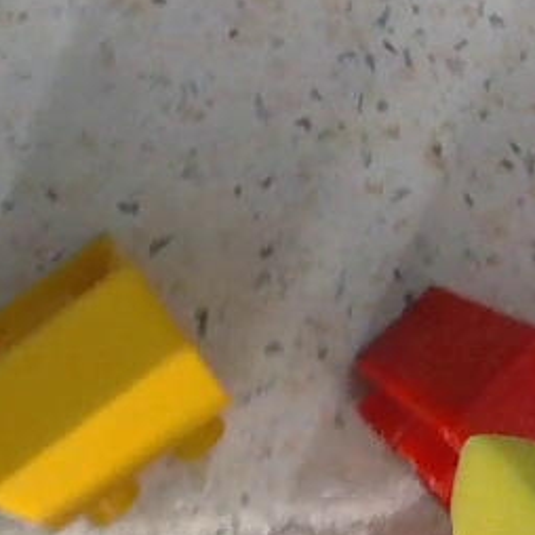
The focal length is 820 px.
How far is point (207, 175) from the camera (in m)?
0.13
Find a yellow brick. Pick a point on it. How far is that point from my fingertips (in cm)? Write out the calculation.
Where the fingertips would meet: pixel (160, 477), depth ≈ 9.3 cm
Yellow brick: pixel (81, 382), depth ≈ 9.9 cm
Forward = object depth − fingertip depth = 9.9 − 9.3 = 0.6 cm
Right of the fingertips ≈ -0.9 cm
Down from the fingertips ≈ -0.9 cm
Distance = √(forward² + right² + down²) = √(0.6² + (-0.9)² + (-0.9)²) = 1.4 cm
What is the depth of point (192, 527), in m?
0.13
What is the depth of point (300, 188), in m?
0.13
